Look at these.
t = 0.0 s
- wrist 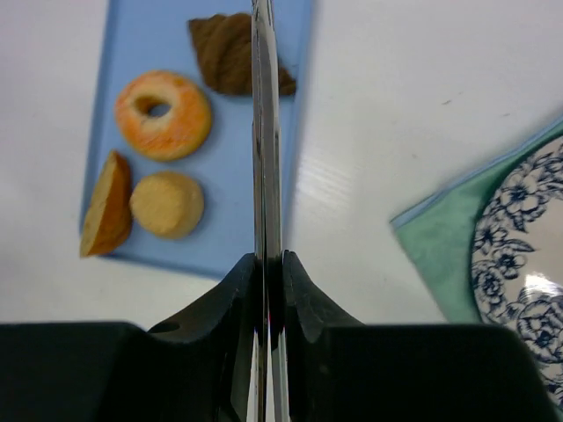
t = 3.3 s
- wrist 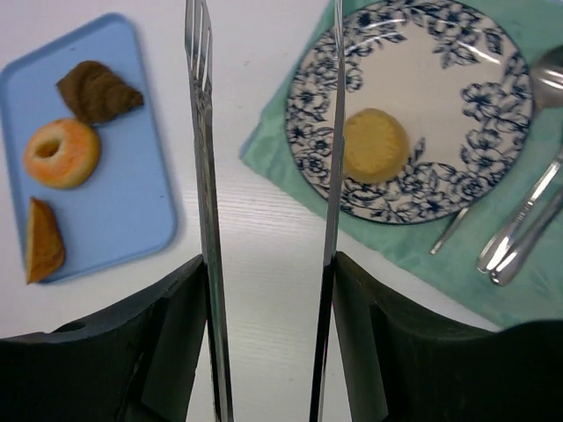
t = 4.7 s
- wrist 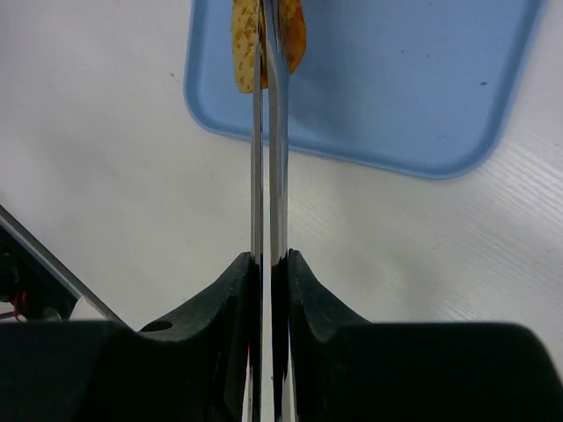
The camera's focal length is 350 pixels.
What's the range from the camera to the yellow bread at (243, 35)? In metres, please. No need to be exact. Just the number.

0.17

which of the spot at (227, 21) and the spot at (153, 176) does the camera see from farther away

spot at (153, 176)

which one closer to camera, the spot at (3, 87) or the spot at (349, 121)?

spot at (349, 121)

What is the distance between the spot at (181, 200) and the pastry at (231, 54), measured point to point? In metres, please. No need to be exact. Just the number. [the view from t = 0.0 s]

0.13

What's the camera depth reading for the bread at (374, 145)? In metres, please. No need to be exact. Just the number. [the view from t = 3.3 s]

0.30

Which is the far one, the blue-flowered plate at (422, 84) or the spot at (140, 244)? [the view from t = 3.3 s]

spot at (140, 244)

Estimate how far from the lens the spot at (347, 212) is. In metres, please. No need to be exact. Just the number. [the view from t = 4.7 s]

0.25

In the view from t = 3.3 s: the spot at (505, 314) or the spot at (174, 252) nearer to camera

spot at (505, 314)

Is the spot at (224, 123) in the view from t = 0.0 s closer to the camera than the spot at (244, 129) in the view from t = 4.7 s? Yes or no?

No

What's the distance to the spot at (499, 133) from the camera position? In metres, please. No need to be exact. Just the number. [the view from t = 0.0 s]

0.27

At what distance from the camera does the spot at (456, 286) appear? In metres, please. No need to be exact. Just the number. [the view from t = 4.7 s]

0.23

